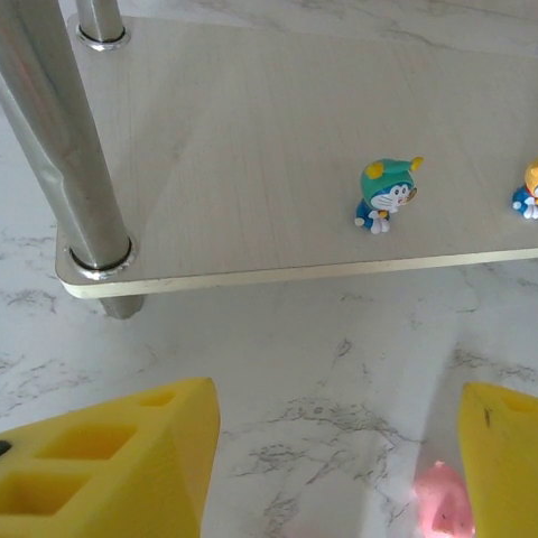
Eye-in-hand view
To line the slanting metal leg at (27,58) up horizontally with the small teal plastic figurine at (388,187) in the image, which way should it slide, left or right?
right
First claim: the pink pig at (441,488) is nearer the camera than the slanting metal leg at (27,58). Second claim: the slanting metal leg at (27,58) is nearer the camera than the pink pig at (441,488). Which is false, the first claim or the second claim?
the first claim
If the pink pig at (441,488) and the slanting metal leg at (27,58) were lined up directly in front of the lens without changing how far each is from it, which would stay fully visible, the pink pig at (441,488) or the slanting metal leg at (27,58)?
the slanting metal leg
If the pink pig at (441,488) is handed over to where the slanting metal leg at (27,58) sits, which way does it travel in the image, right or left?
left
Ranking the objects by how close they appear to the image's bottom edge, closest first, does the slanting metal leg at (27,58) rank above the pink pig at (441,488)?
no
